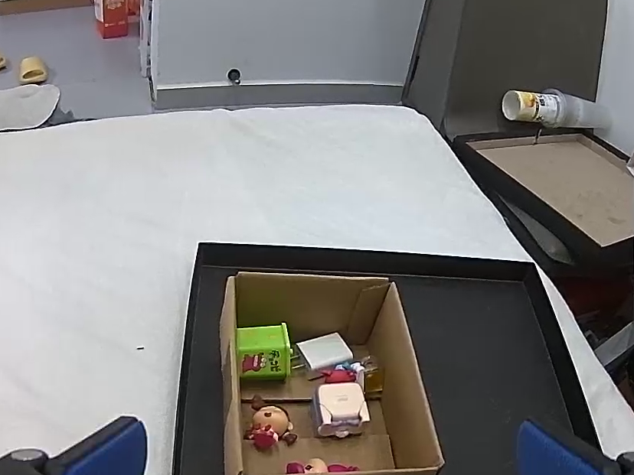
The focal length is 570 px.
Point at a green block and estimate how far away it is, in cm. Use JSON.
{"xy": [263, 354], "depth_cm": 49.9}
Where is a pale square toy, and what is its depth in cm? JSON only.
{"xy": [339, 410], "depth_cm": 47.9}
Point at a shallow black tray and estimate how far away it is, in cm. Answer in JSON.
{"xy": [495, 356], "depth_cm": 61.1}
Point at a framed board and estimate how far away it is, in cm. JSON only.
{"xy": [563, 180], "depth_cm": 97.6}
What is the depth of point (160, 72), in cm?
177.8
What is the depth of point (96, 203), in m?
0.703
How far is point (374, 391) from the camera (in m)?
0.534
